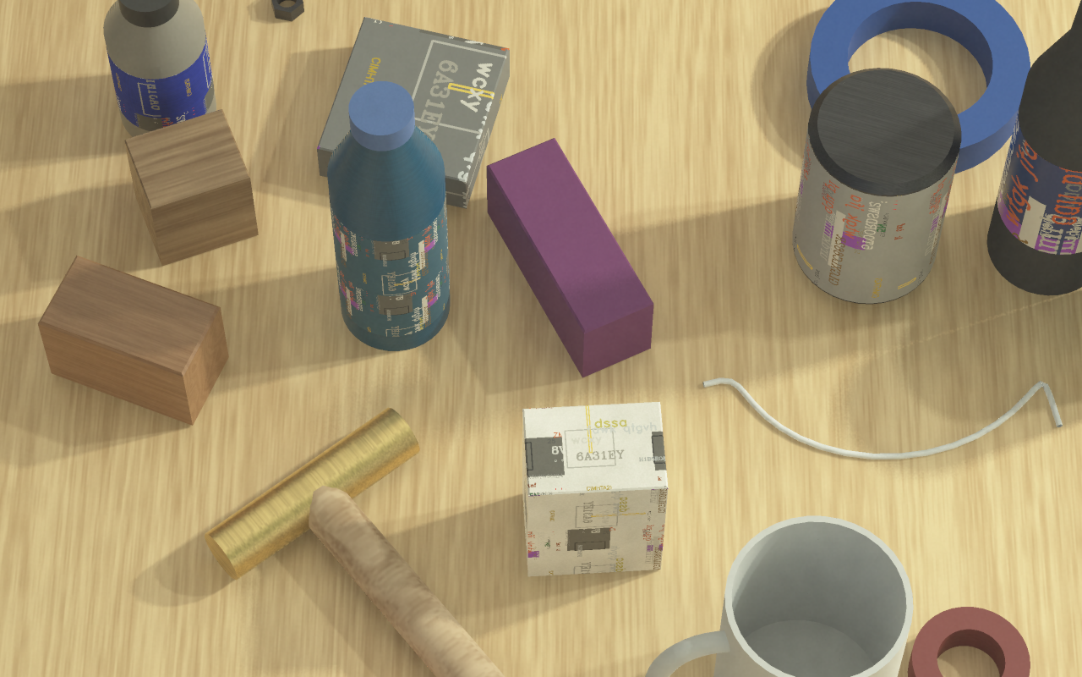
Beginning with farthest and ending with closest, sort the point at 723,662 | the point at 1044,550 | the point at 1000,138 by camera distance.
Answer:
the point at 1000,138
the point at 1044,550
the point at 723,662

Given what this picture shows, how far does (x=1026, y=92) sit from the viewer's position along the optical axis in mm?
1441

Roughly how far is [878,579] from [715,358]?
0.627 ft

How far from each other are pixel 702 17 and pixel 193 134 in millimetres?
290

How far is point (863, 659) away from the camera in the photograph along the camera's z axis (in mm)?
1442

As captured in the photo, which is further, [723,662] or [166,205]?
[166,205]

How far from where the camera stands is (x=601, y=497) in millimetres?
1398

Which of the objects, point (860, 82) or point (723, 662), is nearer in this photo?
point (723, 662)

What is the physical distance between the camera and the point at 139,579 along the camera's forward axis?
146.6cm

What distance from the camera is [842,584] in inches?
55.44

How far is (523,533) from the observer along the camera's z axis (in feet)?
4.851

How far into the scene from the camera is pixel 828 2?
1.638 metres

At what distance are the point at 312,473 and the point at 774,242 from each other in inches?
10.82

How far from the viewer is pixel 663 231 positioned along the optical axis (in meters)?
1.565

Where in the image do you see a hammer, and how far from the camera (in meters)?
[353,541], 1.448 meters

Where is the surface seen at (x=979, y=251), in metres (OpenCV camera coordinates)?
(0.225, -0.044, 1.560)

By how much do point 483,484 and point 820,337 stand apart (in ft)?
0.620

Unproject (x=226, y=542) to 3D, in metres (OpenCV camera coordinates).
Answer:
(-0.149, 0.097, 1.446)
